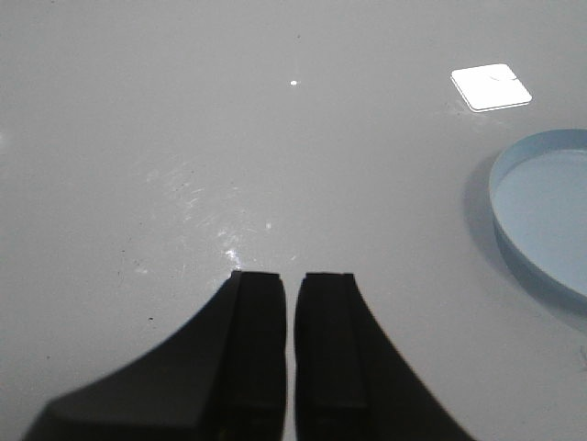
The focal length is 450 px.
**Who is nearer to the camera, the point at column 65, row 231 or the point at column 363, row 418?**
The point at column 363, row 418

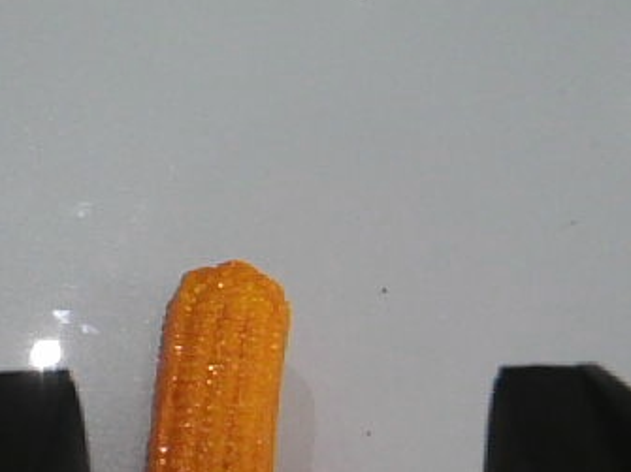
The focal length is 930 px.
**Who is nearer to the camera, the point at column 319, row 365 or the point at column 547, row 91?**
The point at column 319, row 365

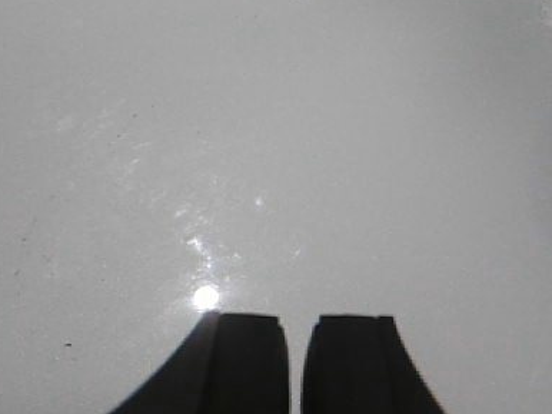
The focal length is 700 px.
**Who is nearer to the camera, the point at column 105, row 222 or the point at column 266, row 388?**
The point at column 266, row 388

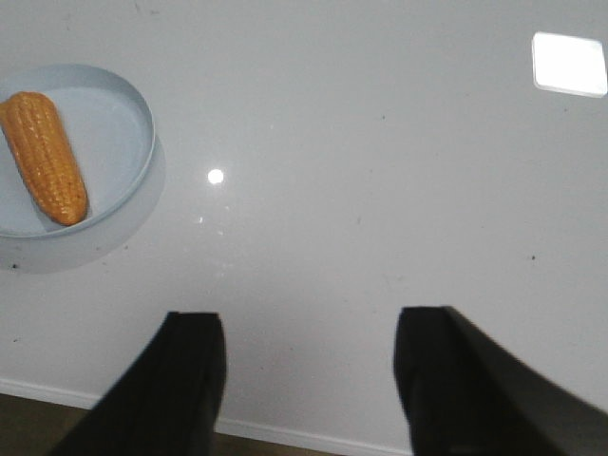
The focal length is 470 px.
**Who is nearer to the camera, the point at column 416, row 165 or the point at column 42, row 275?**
The point at column 42, row 275

